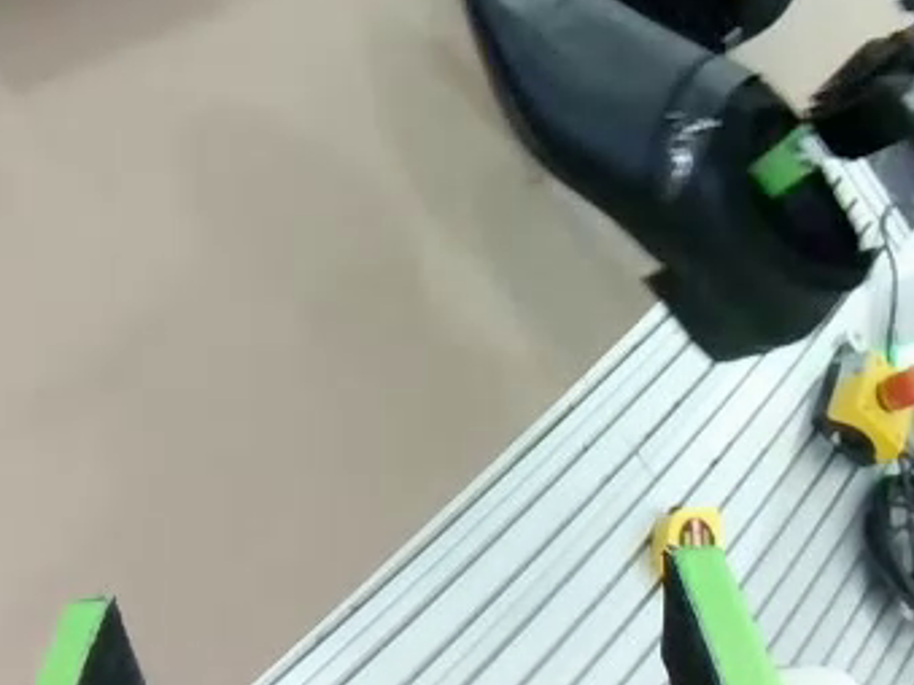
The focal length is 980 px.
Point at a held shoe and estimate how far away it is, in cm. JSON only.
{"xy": [637, 128], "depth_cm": 45.5}
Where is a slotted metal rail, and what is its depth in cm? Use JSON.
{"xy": [597, 548], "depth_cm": 70.8}
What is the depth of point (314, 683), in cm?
58.6
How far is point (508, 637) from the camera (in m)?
0.65
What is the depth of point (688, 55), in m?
0.46
